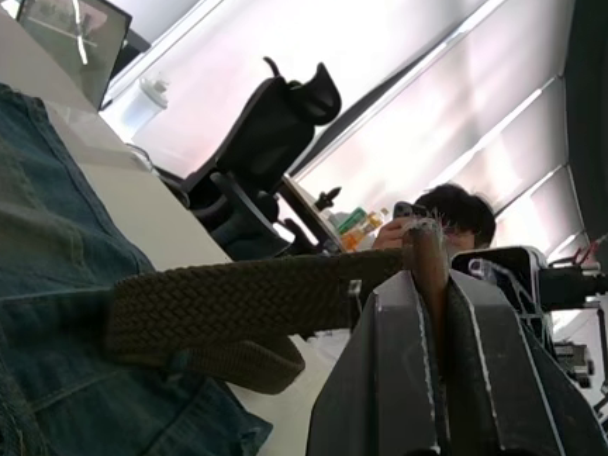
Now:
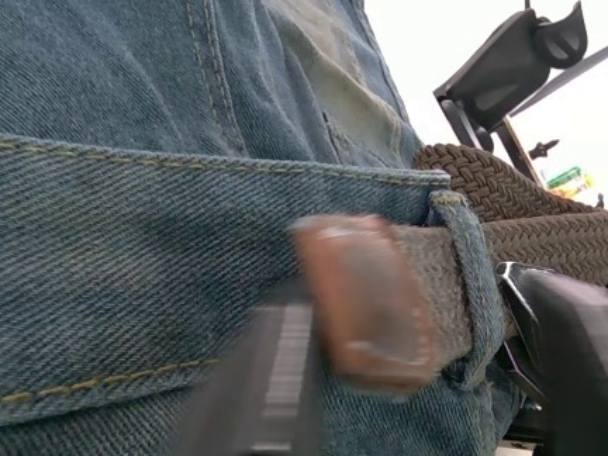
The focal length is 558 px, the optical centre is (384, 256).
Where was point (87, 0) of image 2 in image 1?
out of view
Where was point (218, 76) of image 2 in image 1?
out of view
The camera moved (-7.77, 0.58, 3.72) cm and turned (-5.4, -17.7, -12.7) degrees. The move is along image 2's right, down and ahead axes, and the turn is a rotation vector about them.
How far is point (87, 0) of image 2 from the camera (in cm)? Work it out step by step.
In image 1: out of view, so can't triangulate
Depth ≈ 13.3 cm
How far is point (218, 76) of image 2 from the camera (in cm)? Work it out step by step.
In image 1: out of view, so can't triangulate
Depth ≈ 16.9 cm
